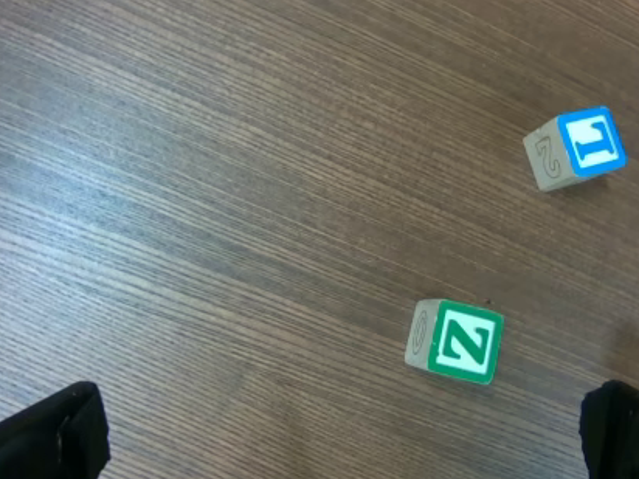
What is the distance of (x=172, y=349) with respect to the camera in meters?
0.222

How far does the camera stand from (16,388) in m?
0.213

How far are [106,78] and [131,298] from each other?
0.103m

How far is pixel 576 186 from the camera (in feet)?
0.851

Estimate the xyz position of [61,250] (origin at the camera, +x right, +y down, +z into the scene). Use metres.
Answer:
(-0.110, 0.005, 0.223)

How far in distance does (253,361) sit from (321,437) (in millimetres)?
45

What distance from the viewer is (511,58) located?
267 millimetres

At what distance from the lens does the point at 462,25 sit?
0.875 ft

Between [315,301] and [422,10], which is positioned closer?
[315,301]

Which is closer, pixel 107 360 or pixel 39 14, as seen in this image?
pixel 107 360

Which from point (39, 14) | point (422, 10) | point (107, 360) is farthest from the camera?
point (422, 10)

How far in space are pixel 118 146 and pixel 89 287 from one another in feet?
0.211

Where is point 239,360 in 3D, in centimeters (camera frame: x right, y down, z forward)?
(-3.5, 5.3, 22.5)

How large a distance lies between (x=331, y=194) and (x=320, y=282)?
0.043 meters

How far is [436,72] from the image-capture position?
260mm

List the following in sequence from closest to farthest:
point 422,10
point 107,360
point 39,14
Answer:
point 107,360
point 39,14
point 422,10

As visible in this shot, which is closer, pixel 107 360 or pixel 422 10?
pixel 107 360

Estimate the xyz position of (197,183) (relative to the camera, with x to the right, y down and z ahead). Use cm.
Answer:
(-5.5, -2.6, 23.5)

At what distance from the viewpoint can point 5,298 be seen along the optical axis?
218 mm

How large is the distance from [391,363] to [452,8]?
191 millimetres

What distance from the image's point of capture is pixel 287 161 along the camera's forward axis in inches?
9.54

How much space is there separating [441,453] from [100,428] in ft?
0.573

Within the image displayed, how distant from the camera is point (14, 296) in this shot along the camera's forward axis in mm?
218
